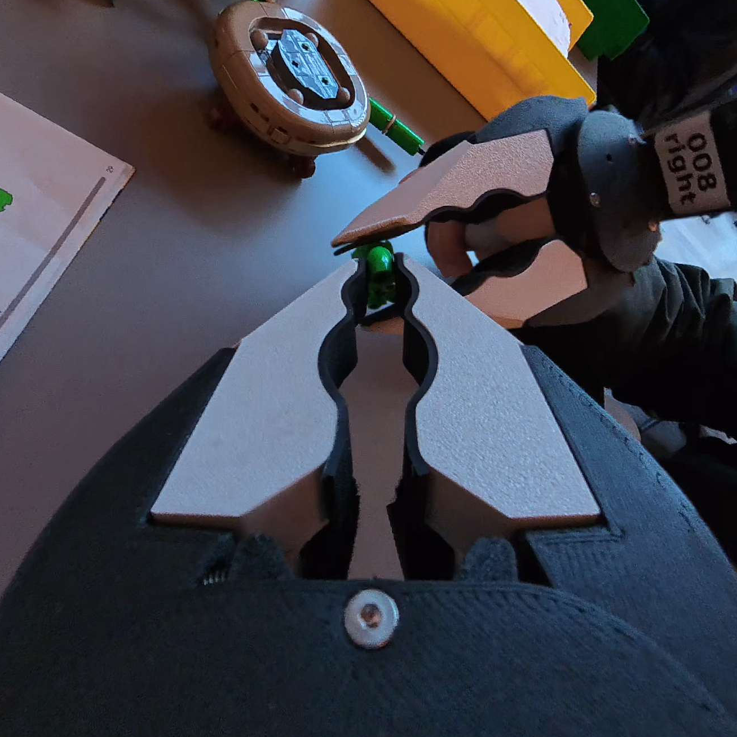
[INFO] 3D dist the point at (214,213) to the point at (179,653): 24.1 centimetres
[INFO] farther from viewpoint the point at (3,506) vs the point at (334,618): the point at (3,506)
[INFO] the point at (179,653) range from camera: 5.3 centimetres
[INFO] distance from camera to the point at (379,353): 29.8 centimetres
